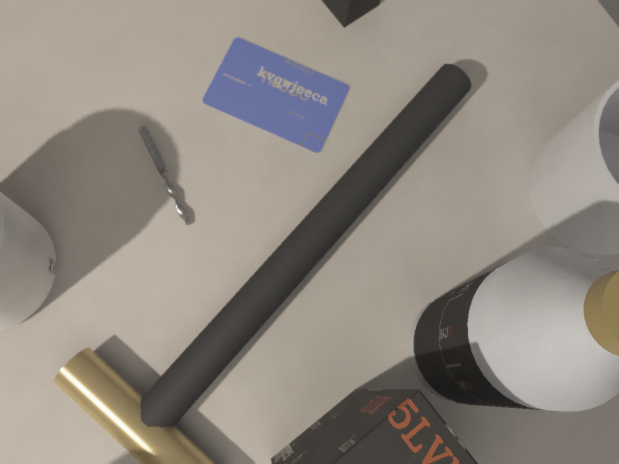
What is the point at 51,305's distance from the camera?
0.40 metres

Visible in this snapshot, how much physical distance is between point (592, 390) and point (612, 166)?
0.24 m

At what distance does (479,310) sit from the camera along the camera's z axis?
0.28 m

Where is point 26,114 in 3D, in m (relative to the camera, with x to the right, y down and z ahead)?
(-0.183, -0.076, 0.424)

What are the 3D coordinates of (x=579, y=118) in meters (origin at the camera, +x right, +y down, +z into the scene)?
(0.159, -0.067, 0.384)

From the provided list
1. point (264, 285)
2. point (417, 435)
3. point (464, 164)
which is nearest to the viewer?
point (417, 435)

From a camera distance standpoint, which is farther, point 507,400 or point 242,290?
point 242,290

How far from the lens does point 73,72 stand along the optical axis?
43.3 centimetres

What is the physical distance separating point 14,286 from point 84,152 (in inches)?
4.40

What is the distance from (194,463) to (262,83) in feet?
0.80

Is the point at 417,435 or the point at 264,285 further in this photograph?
the point at 264,285

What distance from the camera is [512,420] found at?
15.80 inches

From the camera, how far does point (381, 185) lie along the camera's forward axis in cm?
41.0

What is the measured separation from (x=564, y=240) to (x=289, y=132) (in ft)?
0.63

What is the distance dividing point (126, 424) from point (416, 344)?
0.17 meters

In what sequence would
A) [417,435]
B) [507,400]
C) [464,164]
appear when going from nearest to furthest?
[417,435], [507,400], [464,164]

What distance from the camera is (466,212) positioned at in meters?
0.43

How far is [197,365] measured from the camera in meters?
0.37

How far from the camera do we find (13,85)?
1.404ft

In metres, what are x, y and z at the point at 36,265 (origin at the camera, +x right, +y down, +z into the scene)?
(-0.151, 0.018, 0.362)

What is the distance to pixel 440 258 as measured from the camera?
1.385 feet

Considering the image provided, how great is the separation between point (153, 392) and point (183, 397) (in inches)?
0.67
